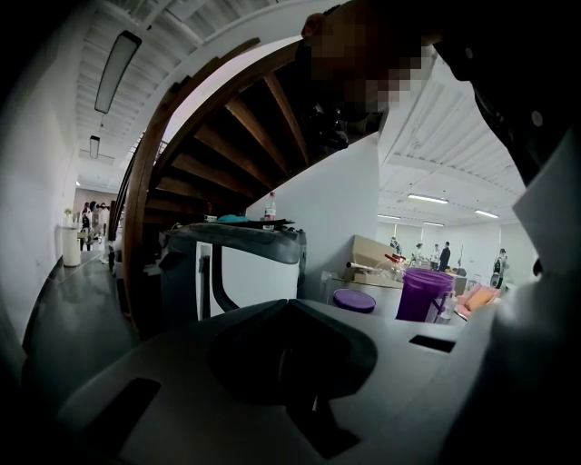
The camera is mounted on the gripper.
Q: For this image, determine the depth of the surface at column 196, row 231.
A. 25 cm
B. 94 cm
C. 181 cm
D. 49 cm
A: D
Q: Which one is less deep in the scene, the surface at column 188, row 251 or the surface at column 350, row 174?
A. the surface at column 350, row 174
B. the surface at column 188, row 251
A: B
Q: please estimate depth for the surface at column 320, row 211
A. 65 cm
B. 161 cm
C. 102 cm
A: B
